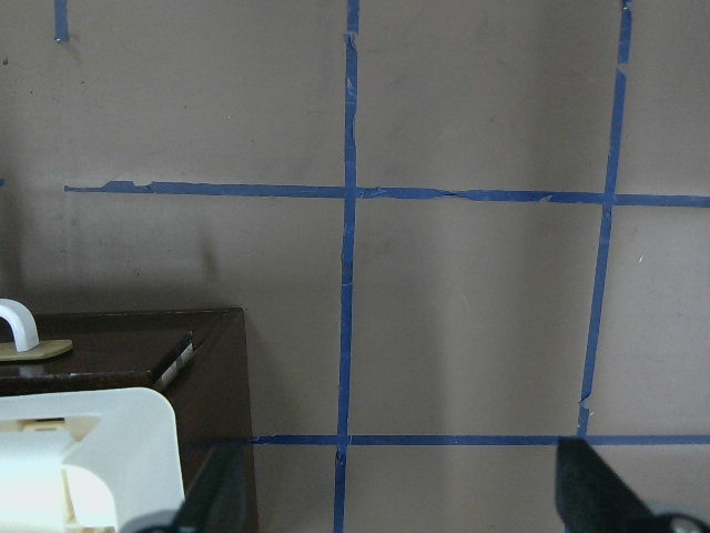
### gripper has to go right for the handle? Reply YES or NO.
NO.

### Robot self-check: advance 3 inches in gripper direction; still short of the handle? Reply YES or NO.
YES.

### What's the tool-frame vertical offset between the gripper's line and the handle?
0.2 inches up.

